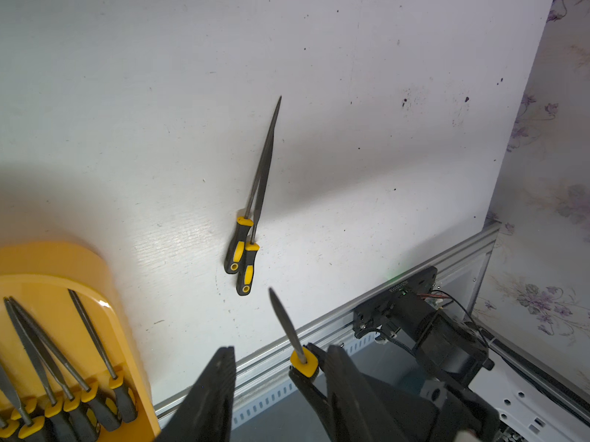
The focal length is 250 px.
how far ahead along the gripper direction is the aluminium rail seen at <315, 332>
=> around 220 mm
Give the horizontal offset in the image from the fingertips to the aluminium rail seen at <315, 332>.
=> right 54 mm
